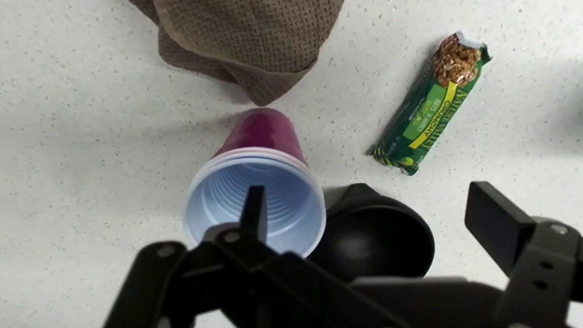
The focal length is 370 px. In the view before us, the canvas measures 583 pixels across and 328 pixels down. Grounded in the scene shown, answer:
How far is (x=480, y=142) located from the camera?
0.367 metres

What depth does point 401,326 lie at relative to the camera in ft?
0.241

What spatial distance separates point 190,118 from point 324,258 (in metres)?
0.190

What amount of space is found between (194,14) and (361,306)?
0.755ft

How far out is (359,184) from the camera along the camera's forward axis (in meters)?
0.385

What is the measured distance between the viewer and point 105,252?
42.8 cm

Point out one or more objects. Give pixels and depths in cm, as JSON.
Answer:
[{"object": "small black bowl", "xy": [370, 236], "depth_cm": 38.3}, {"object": "crumpled brown cloth", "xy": [253, 23], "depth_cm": 26.2}, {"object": "green-wrapped granola bar", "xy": [431, 105], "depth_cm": 32.1}]

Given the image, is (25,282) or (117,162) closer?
(117,162)

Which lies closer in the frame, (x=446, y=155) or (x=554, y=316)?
(x=554, y=316)

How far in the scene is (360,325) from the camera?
0.242 feet

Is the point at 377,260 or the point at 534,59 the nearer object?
the point at 534,59

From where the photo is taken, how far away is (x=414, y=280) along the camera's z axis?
101 millimetres

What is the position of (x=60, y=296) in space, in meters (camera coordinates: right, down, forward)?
(-0.281, 0.161, 0.460)

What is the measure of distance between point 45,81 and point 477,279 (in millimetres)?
507

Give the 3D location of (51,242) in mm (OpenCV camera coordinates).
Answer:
(-267, 87, 420)

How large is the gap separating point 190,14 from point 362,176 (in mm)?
225

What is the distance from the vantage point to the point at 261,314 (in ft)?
0.325

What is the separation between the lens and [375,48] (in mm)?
323
